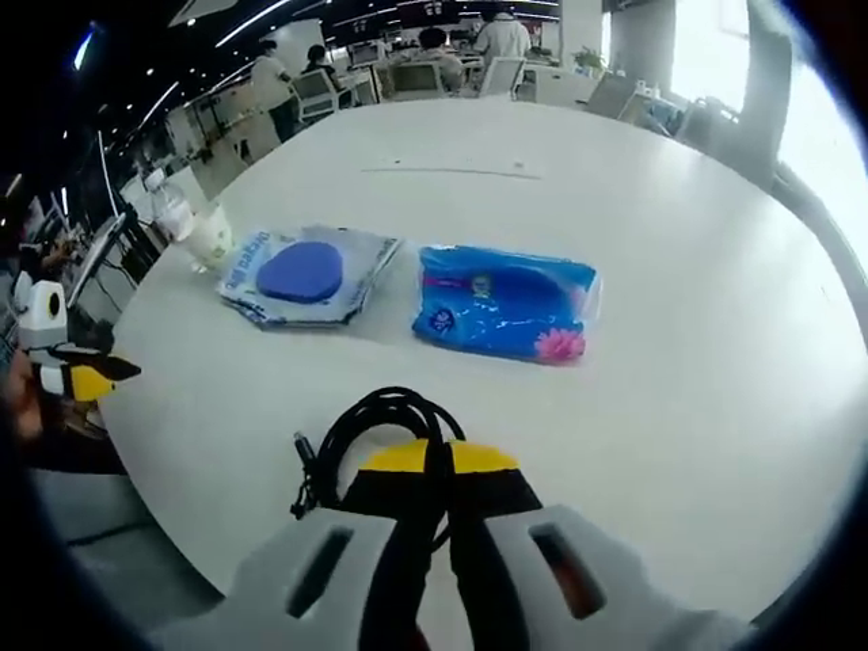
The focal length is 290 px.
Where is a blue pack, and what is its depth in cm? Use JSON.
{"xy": [506, 301], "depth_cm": 21.1}
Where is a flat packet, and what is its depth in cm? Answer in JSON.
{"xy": [305, 273], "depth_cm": 25.8}
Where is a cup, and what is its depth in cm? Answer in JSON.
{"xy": [212, 238], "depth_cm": 25.3}
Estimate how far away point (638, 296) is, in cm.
22.3
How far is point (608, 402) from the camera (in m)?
0.173
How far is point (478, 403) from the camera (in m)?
0.185
